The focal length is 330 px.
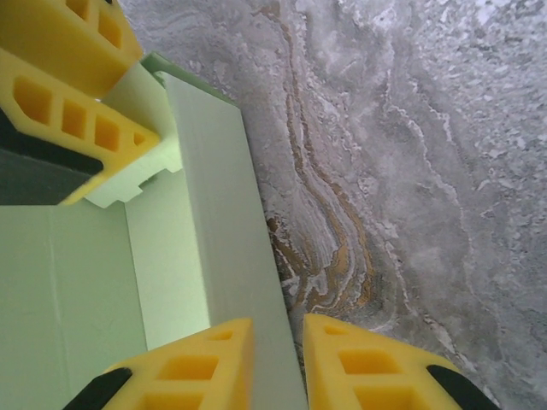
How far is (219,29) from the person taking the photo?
5.99 inches

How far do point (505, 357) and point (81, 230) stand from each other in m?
0.172

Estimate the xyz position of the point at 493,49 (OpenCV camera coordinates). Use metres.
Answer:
(0.058, -0.041, 0.088)

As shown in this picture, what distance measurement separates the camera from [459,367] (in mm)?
91

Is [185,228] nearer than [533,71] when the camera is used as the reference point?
No

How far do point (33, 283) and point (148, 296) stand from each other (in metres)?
0.050

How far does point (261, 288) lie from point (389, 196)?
0.174 feet

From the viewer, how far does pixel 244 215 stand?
0.399 feet

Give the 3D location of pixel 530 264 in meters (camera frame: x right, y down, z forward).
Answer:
(0.064, 0.015, 0.082)

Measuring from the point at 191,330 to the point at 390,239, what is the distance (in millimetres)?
101

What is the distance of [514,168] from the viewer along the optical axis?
3.32 inches

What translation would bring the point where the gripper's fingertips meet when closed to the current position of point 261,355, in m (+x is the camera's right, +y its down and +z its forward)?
(-0.005, 0.013, 0.013)

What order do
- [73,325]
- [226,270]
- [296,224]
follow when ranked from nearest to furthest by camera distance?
[226,270] < [296,224] < [73,325]

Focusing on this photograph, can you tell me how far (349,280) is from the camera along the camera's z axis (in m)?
0.111

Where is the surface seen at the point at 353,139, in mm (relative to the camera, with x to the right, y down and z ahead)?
(26, -22, 112)

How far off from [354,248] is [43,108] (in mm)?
100

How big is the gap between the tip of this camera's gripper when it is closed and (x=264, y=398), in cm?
2.6

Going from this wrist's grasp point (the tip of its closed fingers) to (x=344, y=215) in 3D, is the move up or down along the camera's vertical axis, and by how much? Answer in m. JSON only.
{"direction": "up", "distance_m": 0.032}

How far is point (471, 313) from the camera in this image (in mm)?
90

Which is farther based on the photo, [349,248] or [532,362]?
[349,248]

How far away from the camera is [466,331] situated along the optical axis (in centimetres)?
9.0

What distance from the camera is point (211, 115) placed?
0.125 m

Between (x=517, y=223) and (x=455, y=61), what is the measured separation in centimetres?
4.7

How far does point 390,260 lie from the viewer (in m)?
0.104

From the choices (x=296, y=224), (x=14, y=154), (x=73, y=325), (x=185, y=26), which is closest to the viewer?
(x=14, y=154)

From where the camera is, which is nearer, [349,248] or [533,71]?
[533,71]

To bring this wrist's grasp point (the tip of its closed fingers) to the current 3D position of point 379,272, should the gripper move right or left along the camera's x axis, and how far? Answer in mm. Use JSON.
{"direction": "right", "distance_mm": 32}
